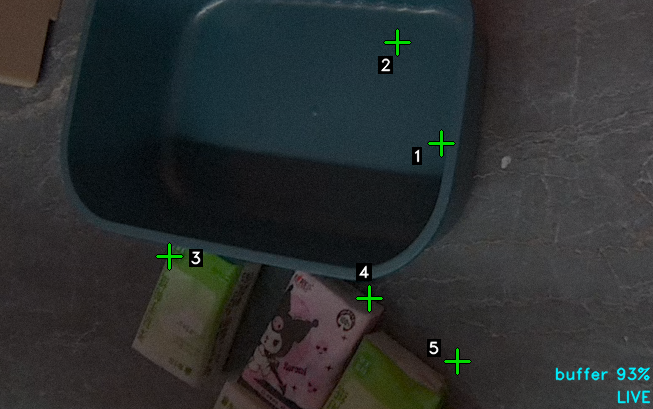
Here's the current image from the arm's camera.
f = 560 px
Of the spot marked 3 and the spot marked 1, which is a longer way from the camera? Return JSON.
{"estimate": "spot marked 3"}
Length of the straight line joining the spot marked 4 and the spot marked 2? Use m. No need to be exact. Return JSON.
{"estimate_m": 0.15}
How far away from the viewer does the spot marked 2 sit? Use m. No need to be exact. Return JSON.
{"estimate_m": 0.35}
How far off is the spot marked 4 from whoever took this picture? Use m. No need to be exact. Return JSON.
{"estimate_m": 0.36}
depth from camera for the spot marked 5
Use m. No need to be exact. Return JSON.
{"estimate_m": 0.32}
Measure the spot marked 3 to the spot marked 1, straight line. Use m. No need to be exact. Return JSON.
{"estimate_m": 0.18}
